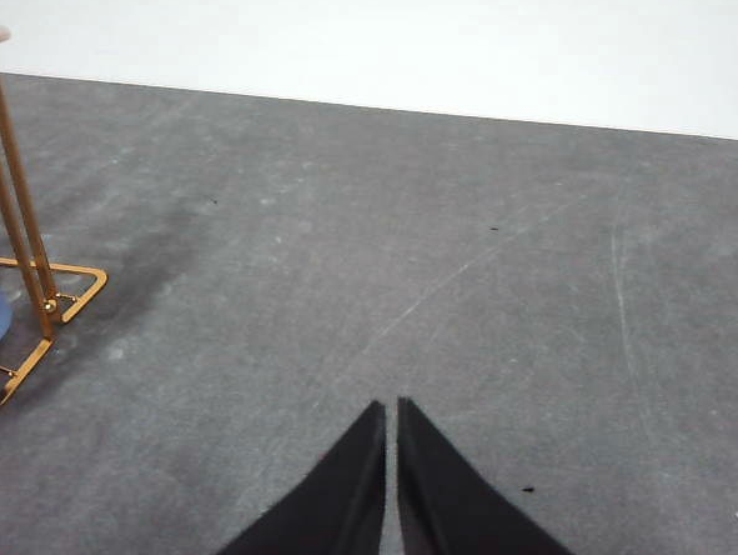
Q1. Work out how far the surface at (170, 361) is from the camera's viewpoint. [cm] Just the number.
A1. 30.2

Q2. Estimate how far from the lens the surface at (366, 204) is. [cm] Just the number.
A2. 47.2

Q3. Which of the surface at (505, 139) and the surface at (633, 249) is at the front, depth-wise?
A3. surface at (633, 249)

Q4. What's the z-distance of the surface at (39, 374) from the camera? [cm] Just the number.
A4. 29.0

Q5. what is distance of the surface at (244, 70) to the camera
[cm] Just the number.
A5. 68.2

